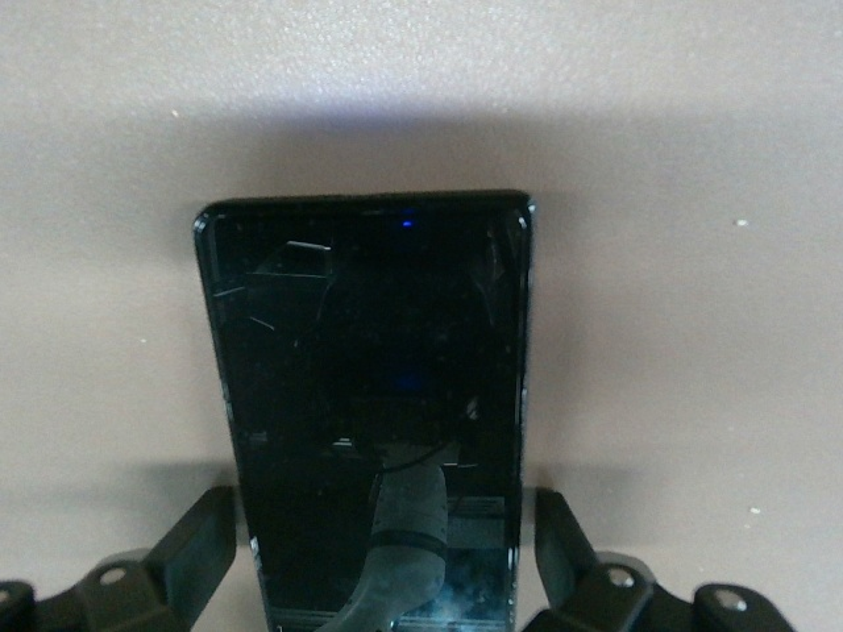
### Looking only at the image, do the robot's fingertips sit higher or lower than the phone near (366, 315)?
lower

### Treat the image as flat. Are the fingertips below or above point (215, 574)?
above

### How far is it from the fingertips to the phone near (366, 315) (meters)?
0.080

